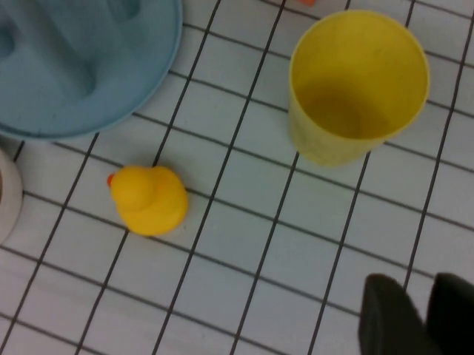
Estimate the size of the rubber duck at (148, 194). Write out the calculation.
Actual size ≈ 4.8 cm
Opposite edges: (139, 166), (162, 234)
Size in the image = sqrt((162 - 139)^2 + (234 - 166)^2) = 72 px
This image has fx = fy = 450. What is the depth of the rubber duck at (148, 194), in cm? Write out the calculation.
Depth = focal length * actual size / size in the image = 450 * 4.8 / 72 = 30.0 cm
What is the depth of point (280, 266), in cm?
31.2
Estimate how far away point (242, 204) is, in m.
0.322
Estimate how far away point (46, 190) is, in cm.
32.2
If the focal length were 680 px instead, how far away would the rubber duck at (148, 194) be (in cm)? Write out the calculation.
Depth = focal length * actual size / size in the image = 680 * 4.8 / 72 = 45.3 cm
